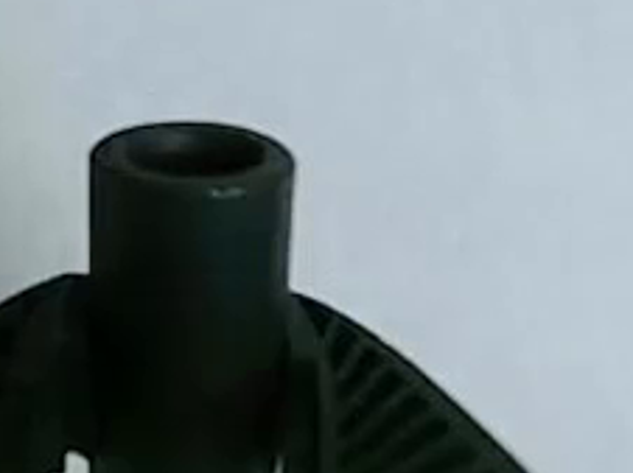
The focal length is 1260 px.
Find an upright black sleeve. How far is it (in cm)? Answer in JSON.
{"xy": [194, 312], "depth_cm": 12.5}
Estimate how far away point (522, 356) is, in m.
0.19
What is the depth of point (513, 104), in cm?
20.8
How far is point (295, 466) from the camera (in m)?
0.13
